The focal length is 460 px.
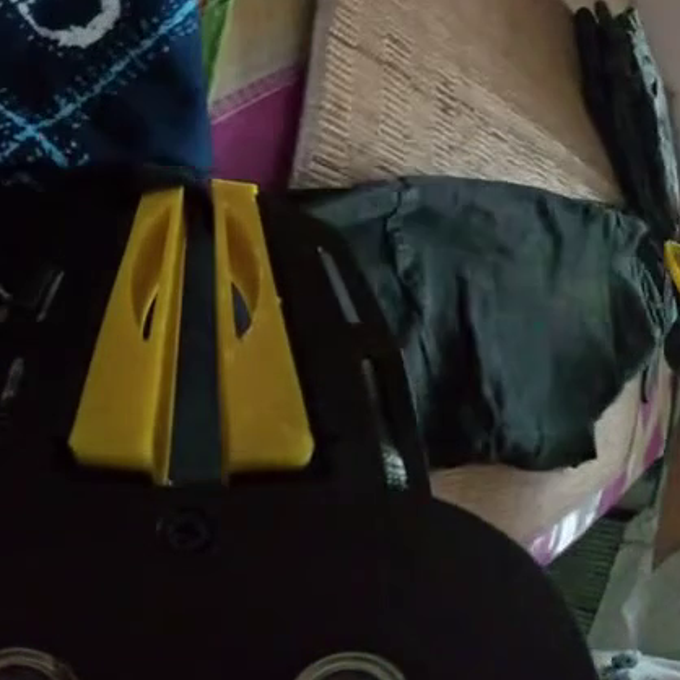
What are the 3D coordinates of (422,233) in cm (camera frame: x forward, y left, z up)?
(35.0, -6.4, 7.7)

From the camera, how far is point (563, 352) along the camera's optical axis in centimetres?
55.9

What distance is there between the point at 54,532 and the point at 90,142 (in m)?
0.166

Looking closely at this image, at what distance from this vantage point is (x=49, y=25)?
0.130 m

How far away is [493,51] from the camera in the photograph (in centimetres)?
46.1

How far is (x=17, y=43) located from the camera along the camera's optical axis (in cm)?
12.5

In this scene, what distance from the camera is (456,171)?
401mm

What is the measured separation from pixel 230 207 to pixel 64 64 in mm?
121

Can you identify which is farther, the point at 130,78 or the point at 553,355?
the point at 553,355

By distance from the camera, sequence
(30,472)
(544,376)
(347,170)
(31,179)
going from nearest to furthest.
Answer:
(30,472) → (31,179) → (347,170) → (544,376)

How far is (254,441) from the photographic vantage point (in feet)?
0.235

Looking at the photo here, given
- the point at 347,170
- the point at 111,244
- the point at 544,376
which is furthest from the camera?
the point at 544,376

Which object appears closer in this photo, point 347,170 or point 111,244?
point 111,244

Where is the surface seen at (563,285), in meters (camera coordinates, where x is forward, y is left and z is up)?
(0.551, -0.275, 0.048)

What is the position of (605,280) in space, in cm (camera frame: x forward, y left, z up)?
(65.1, -39.8, 5.7)

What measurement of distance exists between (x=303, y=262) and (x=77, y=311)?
1.85 inches

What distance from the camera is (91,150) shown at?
15.9 cm

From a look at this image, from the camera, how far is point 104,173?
16.4 cm

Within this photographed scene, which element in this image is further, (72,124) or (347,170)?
(347,170)

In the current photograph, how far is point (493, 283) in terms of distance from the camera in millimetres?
434

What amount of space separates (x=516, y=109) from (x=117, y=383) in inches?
21.89

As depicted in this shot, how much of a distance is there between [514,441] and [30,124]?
470mm

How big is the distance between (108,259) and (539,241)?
0.501 metres
